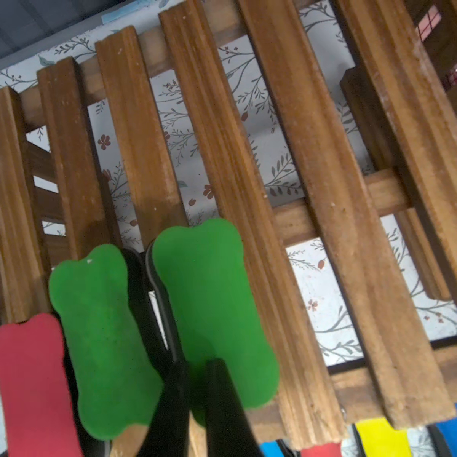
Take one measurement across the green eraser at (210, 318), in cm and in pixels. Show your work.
Actual size ≈ 3.2 cm
Edge pixels: (177, 328), (255, 305)
Size in pixels = sqrt((255 - 177)^2 + (328 - 305)^2) = 81 px
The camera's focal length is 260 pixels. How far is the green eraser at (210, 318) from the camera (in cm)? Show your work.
Distance from the camera = focal length * actual size / size in pixels = 260 * 3.2 / 81 = 10.3 cm
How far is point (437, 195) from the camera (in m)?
0.106
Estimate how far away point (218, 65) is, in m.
0.128
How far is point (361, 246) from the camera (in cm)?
10.9
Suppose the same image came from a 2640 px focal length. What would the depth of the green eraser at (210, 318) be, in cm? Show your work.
Distance from the camera = focal length * actual size / size in pixels = 2640 * 3.2 / 81 = 104.3 cm
